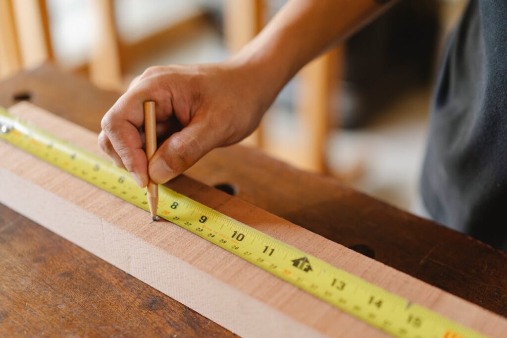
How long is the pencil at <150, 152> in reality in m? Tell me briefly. Estimated 0.087 m.
